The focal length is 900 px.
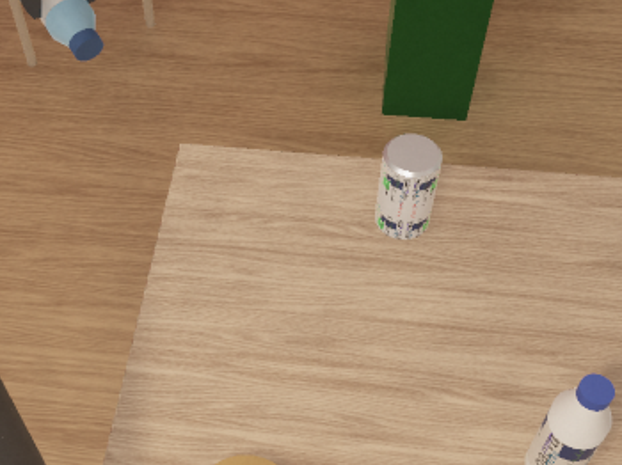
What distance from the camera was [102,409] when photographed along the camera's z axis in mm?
1983

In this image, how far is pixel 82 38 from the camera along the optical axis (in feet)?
2.749

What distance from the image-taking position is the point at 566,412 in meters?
0.823

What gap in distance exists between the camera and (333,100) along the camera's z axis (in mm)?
2591

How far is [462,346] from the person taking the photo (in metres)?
1.012

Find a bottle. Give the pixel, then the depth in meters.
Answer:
(571, 433), 0.824 meters
